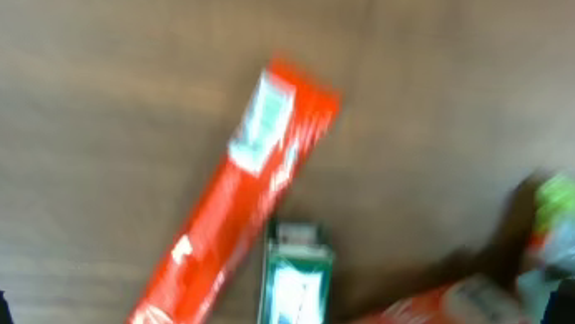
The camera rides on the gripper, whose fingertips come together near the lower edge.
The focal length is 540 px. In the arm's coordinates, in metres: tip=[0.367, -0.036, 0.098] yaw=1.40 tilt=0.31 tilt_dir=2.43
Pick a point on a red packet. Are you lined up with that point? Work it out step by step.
Red packet: at (291, 110)
Where the gripper would land: (227, 146)
Offset right in the image ≈ 0.026 m
Offset up in the image ≈ 0.015 m
Image right, in the arm's axes = (cos(yaw), sin(yaw)) = (cos(1.40), sin(1.40)) = (0.170, 0.985)
Image up, in the arm's axes = (-sin(yaw), cos(yaw)) = (-0.985, 0.170)
Move = offset right × image right + offset up × image up = 0.026 × (0.170, 0.985) + 0.015 × (-0.985, 0.170) = (-0.010, 0.028) m
New position = tip + move = (0.367, -0.036) + (-0.010, 0.028) = (0.357, -0.008) m
Distance to move = √((-0.010)² + 0.028²) = 0.030 m
Lined up (within 0.02 m)? 0.030 ≥ 0.02, so no
